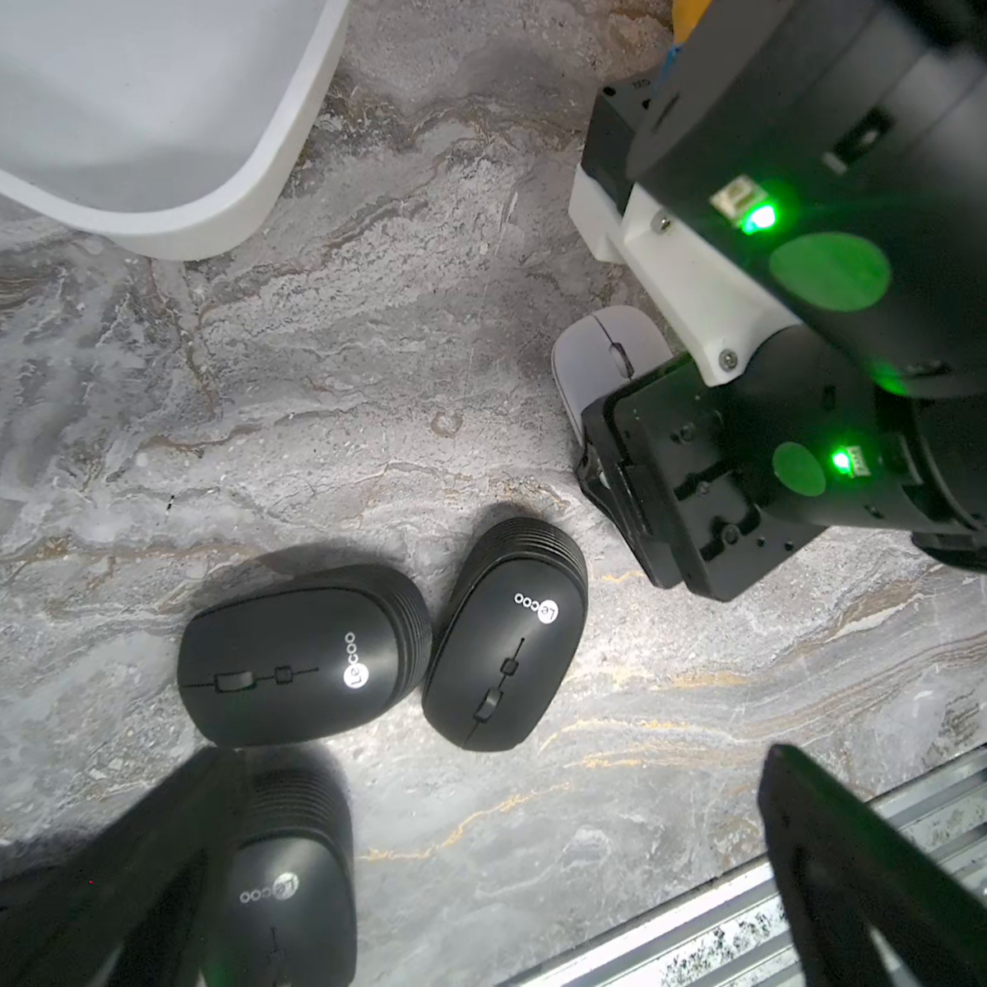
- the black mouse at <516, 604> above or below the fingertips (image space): Above.
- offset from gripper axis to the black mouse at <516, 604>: Right by 0.005 meters, down by 0.061 meters.
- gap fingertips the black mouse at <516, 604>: 0.134 meters.
